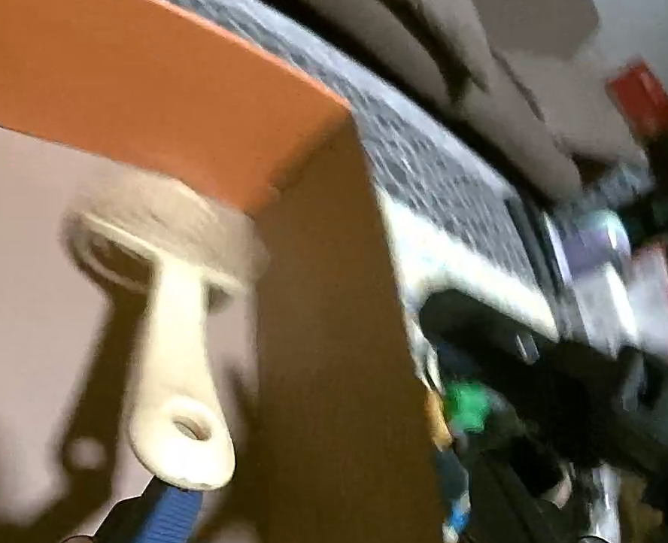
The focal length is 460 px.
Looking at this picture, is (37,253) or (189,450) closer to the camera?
(189,450)

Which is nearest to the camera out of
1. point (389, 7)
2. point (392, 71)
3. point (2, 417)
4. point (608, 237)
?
point (2, 417)

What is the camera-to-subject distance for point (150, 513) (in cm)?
7.8

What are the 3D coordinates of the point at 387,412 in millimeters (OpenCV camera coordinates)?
(18, 49, 155)

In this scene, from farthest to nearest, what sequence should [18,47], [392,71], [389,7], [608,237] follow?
[392,71]
[389,7]
[608,237]
[18,47]

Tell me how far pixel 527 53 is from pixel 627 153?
522 mm

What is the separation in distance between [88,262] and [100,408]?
0.214 feet

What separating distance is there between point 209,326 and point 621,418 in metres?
0.179

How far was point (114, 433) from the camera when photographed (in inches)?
6.23

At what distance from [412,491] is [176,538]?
82 mm

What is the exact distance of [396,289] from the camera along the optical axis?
0.559 feet

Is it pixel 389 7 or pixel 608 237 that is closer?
pixel 608 237

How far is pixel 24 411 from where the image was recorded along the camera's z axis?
0.138 metres

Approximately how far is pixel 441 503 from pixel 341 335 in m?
0.077

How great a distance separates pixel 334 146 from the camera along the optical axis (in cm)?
22.5

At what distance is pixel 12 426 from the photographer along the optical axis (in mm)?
132

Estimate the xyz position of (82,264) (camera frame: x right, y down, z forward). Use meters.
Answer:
(-0.109, -0.006, 0.182)

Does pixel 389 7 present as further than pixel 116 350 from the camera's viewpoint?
Yes

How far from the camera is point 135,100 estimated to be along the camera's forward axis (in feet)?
0.637

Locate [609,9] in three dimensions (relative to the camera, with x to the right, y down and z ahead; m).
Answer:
(1.210, -1.229, 1.573)

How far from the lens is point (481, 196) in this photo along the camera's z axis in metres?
0.591

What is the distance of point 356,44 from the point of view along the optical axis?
905mm

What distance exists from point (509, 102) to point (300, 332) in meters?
1.211
